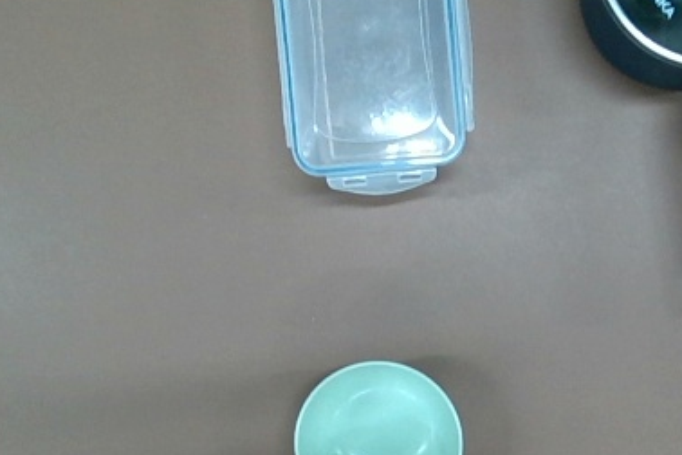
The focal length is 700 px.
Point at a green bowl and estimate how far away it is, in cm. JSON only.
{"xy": [377, 427], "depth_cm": 59.9}
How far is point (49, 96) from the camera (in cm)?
58.5
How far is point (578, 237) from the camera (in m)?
0.590
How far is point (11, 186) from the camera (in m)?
0.591
